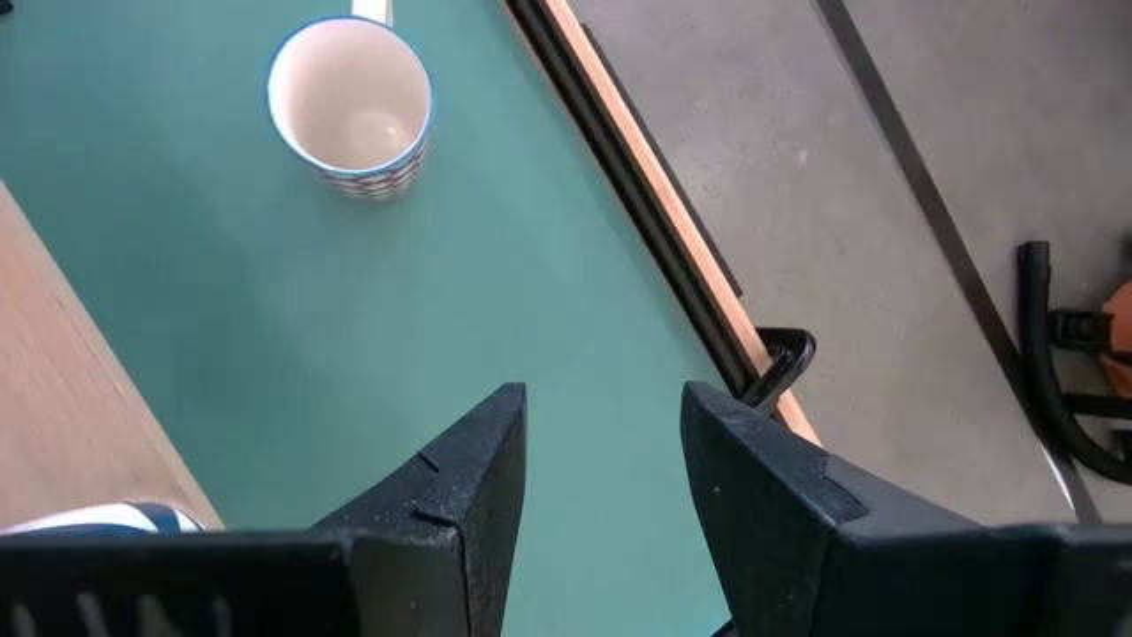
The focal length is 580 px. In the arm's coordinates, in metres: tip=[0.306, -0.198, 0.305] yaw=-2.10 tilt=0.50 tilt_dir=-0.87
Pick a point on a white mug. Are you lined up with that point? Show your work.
White mug: at (347, 78)
Where the gripper would land: (503, 391)
Gap right in the picture ≈ -0.103 m
Gap up in the picture ≈ 0.192 m
Picture right, in the arm's axes = (cos(yaw), sin(yaw)) = (cos(-2.10), sin(-2.10)) = (-0.505, -0.863)
Picture up, in the arm's axes = (-sin(yaw), cos(yaw)) = (0.863, -0.505)
Move = gap right · picture right + gap up · picture up = -0.103 · (-0.505, -0.863) + 0.192 · (0.863, -0.505) = (0.218, -0.008) m
New position = tip + move = (0.306, -0.198) + (0.218, -0.008) = (0.524, -0.206) m
Length of the move = √(0.218² + (-0.008)²) = 0.218 m
Lined up (within 0.02 m)? 0.218 ≥ 0.02, so no
